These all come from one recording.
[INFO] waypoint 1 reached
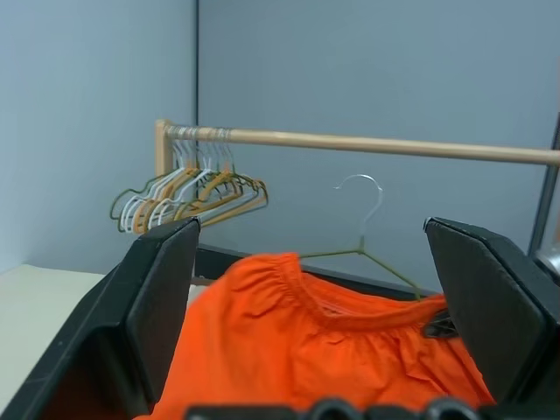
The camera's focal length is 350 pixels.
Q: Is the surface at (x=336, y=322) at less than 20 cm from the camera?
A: no
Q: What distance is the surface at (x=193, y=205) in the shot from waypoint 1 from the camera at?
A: 64.0 cm
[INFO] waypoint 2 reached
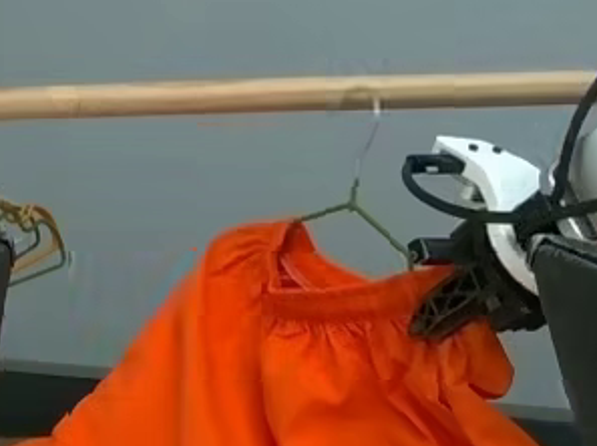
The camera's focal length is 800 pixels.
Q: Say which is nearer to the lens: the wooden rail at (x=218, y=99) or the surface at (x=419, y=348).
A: the surface at (x=419, y=348)
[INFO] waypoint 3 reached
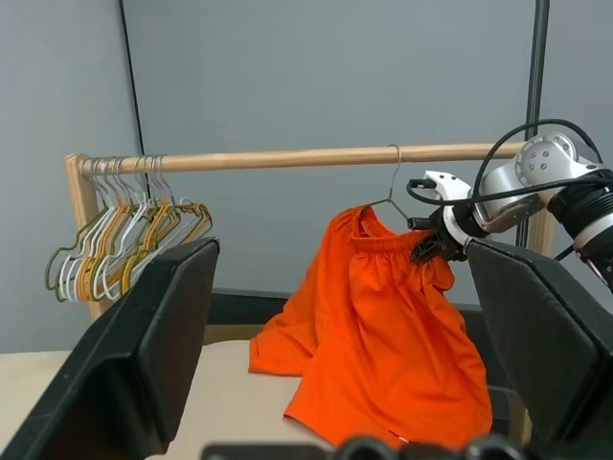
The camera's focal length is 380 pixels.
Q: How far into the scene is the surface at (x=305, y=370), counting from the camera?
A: 54.1 cm
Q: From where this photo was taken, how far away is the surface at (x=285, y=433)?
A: 44.4 cm
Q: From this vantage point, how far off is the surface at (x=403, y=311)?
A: 55.8 cm
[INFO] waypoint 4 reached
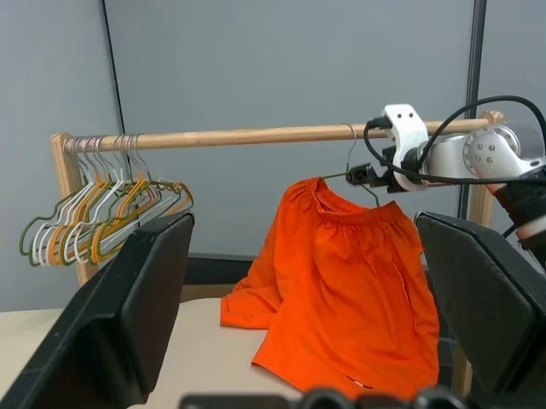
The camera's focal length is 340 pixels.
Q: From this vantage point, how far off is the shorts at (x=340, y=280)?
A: 56.4 cm
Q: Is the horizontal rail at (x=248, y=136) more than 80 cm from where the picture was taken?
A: no
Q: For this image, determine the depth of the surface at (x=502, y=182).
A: 31.4 cm
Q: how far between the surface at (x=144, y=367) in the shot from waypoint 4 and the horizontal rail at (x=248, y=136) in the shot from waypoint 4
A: 57.4 cm
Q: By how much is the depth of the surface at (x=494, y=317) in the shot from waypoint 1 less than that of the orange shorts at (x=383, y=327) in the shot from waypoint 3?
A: 48.6 cm
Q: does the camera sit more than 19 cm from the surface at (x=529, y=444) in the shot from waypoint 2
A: yes
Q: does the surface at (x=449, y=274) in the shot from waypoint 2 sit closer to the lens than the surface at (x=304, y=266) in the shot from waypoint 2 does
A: yes
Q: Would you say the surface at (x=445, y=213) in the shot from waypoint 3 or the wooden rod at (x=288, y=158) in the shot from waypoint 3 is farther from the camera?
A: the wooden rod at (x=288, y=158) in the shot from waypoint 3
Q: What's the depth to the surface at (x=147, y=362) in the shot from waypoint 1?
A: 6.7 cm
